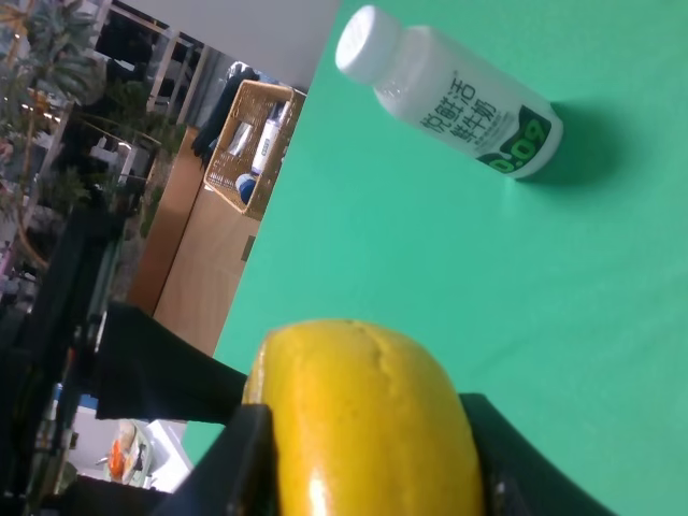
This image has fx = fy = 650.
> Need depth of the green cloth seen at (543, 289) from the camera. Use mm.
Looks like 389 mm.
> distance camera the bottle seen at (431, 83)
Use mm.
364 mm or so.
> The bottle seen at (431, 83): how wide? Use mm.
I'd estimate 51 mm.
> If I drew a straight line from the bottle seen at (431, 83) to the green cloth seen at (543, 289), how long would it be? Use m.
roughly 0.138 m
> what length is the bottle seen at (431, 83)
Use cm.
around 15.2 cm
